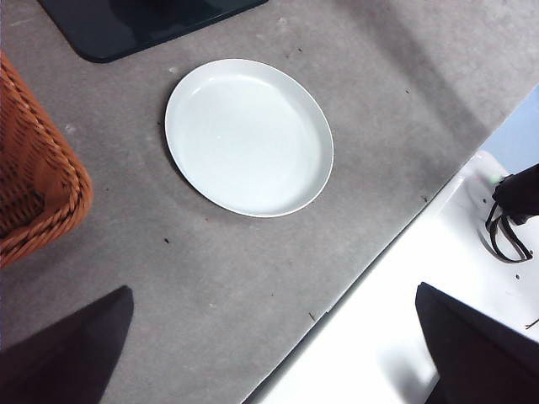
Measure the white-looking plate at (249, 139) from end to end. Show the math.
Actual size ~ 19.0 cm
Endpoints: (175, 88), (323, 187)
Apparent size = sqrt((323 - 175)**2 + (187 - 88)**2) = 178 px
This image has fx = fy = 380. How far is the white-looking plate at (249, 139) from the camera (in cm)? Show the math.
Depth = focal length * actual size / apparent size = 380 * 19.0 / 178 = 40.6 cm
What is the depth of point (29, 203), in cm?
31.8
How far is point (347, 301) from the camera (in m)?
0.403
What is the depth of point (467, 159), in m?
0.545
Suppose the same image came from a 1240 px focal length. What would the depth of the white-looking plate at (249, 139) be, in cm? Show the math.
Depth = focal length * actual size / apparent size = 1240 * 19.0 / 178 = 132.4 cm
